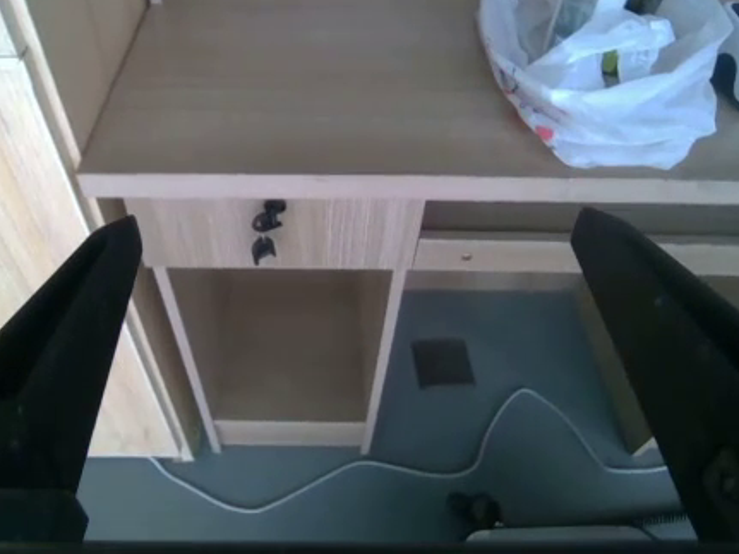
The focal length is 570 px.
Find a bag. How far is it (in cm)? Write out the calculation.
Pixel: (631, 124)
Edges: (482, 37), (712, 73)
Apparent size = sqrt((712 - 482)**2 + (73 - 37)**2) = 233 px
Physical size ~ 20.3 cm
Depth = focal length * physical size / apparent size = 570 * 20.3 / 233 = 49.7 cm
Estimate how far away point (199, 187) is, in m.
0.52
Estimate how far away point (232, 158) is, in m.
0.52
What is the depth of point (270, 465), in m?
1.01
